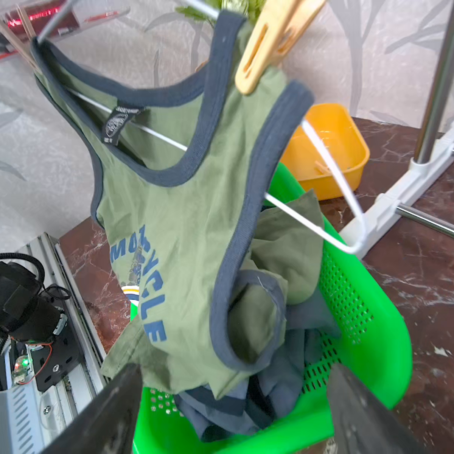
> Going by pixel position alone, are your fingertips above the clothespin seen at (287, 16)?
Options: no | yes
no
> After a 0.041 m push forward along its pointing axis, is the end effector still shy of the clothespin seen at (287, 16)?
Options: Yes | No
Yes
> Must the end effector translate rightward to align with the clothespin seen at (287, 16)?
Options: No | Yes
Yes
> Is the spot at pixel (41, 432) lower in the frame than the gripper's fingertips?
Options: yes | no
yes
